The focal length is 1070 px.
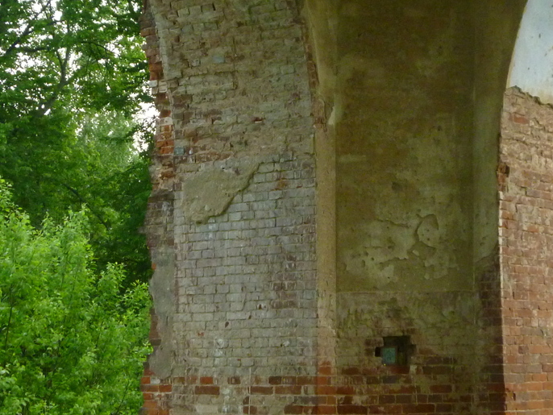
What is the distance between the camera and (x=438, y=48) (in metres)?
7.03

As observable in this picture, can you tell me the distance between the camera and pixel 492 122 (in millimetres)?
6976

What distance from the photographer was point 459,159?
23.2 feet

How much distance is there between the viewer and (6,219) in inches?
508

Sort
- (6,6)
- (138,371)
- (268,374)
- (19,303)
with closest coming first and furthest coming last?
(268,374), (19,303), (138,371), (6,6)

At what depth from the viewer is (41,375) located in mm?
10730

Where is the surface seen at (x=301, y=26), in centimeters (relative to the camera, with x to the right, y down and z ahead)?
(16, -115, 674)

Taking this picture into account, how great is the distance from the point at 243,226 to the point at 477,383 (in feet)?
5.90

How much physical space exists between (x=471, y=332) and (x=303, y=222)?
1312 mm

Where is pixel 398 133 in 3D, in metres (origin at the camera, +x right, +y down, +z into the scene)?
(0.81, -0.49, 7.04)

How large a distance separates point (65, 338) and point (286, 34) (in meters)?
5.85

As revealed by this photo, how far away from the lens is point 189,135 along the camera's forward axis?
7.18 metres

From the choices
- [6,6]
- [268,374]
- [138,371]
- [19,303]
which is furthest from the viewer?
[6,6]

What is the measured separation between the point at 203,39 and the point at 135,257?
34.0 ft

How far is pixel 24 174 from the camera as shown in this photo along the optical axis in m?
16.1

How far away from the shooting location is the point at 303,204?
674 centimetres

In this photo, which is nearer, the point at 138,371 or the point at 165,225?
the point at 165,225

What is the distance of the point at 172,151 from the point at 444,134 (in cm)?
187

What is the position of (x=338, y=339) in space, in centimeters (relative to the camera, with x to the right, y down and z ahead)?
(39, 83, 676)

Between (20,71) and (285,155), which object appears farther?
(20,71)

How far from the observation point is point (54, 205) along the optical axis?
17193mm

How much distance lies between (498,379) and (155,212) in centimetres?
276

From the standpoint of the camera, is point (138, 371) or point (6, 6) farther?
point (6, 6)
